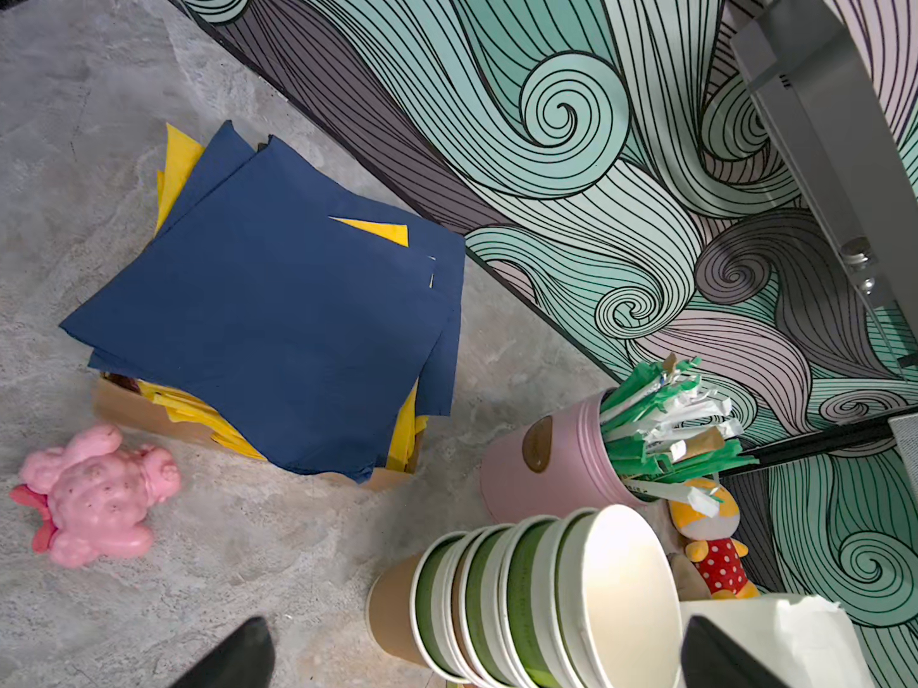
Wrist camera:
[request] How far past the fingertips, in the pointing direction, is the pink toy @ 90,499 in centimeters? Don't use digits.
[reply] twelve centimetres
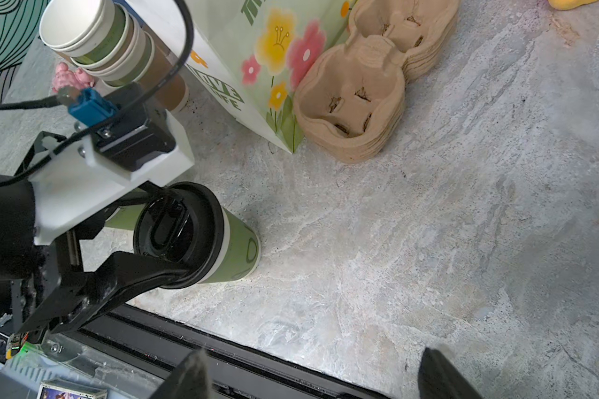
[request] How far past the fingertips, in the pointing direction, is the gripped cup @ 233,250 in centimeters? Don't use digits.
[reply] nineteen centimetres
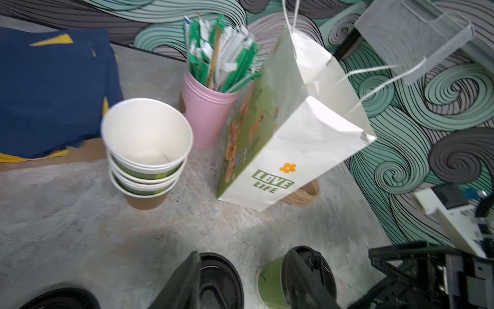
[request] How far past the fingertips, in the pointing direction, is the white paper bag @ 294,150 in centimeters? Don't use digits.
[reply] sixteen centimetres
